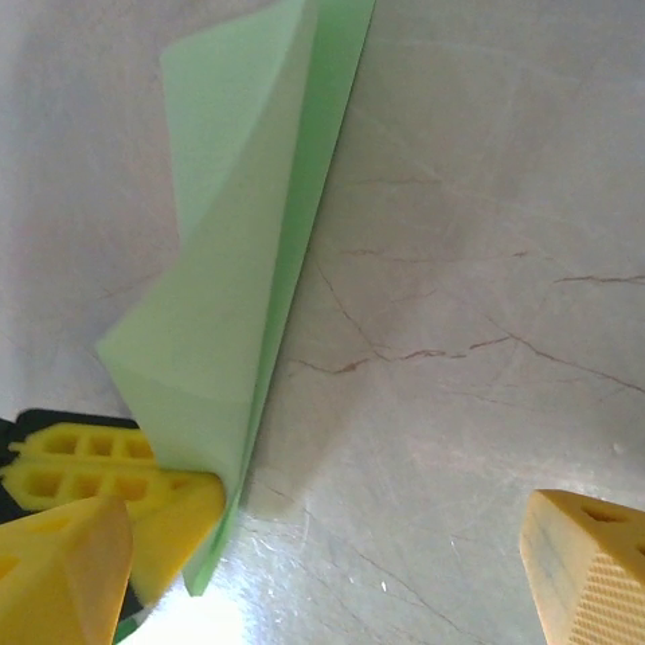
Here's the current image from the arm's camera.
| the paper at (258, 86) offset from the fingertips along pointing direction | 0.085 m |
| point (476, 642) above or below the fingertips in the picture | Below |
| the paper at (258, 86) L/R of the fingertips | Left |
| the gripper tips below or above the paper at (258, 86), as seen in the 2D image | Below |
